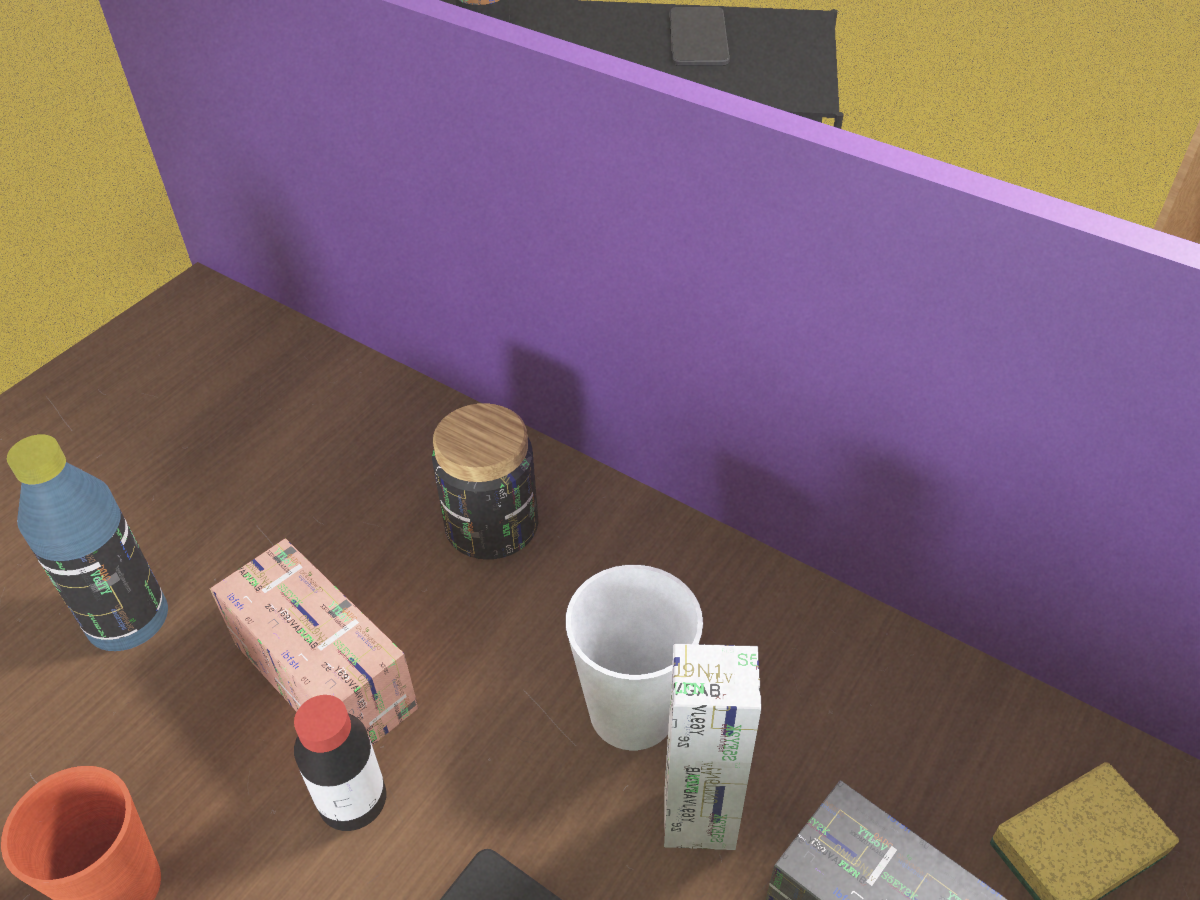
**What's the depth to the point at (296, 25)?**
Approximately 0.785 m.

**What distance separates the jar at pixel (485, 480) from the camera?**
Approximately 0.772 m.

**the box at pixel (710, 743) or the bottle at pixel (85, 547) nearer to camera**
The box.

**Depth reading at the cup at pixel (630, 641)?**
Approximately 0.742 m.

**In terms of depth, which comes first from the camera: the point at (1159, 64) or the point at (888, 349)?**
The point at (888, 349).

